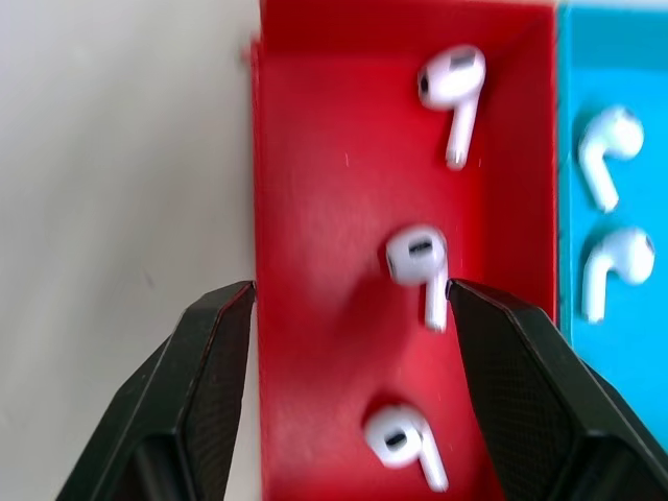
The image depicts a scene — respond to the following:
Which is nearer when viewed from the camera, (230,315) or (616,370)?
(230,315)

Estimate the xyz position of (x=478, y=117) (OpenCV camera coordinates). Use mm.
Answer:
(57, -50, 155)

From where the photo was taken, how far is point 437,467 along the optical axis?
146 millimetres

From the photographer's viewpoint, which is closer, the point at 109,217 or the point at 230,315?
the point at 230,315

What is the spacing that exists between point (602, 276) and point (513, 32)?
0.093 metres

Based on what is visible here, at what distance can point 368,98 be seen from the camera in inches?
5.84

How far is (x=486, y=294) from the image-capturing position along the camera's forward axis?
0.087m

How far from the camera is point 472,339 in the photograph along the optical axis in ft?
0.290

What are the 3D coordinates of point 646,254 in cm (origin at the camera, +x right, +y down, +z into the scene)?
(11.5, 0.2, 14.8)

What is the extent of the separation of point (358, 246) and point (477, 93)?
6.9cm

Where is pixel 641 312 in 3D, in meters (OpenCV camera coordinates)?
(0.124, 0.025, 0.162)

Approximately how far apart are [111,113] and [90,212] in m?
0.035

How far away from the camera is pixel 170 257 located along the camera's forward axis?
14.4 cm

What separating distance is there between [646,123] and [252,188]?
0.510ft

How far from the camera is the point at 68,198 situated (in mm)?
139

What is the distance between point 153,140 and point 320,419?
0.377ft

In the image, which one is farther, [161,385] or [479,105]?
[479,105]

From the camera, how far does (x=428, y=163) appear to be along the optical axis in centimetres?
15.3

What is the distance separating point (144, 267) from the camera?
14.3 cm

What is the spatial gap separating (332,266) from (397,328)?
0.033 metres

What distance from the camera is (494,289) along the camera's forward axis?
93mm
